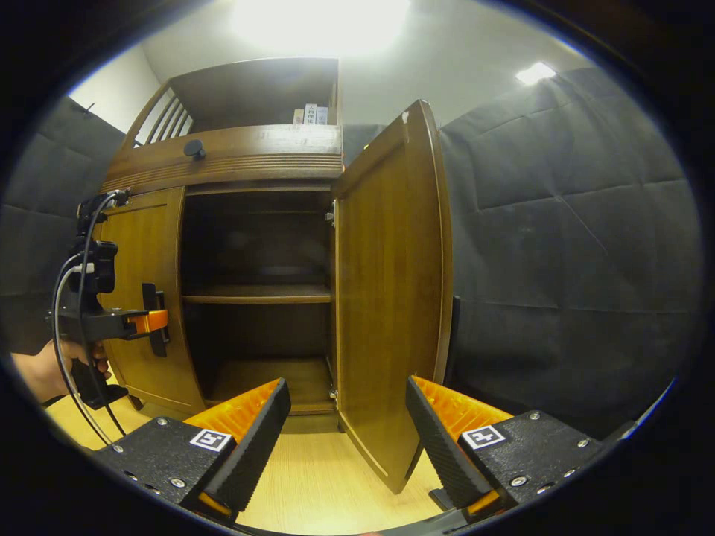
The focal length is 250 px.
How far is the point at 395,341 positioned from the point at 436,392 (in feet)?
0.348

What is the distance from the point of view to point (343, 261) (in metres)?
0.396

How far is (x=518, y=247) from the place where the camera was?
2.182 ft

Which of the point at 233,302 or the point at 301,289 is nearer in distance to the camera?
the point at 233,302

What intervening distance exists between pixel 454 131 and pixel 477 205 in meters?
0.526

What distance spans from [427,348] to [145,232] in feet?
1.698

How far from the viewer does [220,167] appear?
1.209 ft

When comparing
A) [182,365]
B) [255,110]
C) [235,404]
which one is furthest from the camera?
[255,110]

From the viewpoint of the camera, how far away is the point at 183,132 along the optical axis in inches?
23.80

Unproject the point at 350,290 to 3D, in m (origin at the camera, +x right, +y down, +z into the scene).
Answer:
(-0.011, 0.039, 0.362)

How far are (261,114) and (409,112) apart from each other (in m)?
0.890

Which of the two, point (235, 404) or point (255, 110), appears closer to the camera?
point (235, 404)

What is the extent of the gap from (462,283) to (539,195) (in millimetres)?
484

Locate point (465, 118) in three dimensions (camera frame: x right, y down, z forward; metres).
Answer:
(0.549, -0.851, 0.893)

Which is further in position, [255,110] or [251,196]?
[255,110]

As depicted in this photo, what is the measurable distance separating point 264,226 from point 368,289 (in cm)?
57.0

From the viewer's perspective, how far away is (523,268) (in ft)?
2.103

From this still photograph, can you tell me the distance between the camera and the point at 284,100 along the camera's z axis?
0.663m

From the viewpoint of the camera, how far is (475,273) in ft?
2.705

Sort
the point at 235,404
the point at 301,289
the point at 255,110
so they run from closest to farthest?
1. the point at 235,404
2. the point at 301,289
3. the point at 255,110

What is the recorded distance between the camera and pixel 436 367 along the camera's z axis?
0.519 feet

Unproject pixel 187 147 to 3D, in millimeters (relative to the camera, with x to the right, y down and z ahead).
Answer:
(-319, -267, 314)

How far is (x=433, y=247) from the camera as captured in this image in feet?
0.542
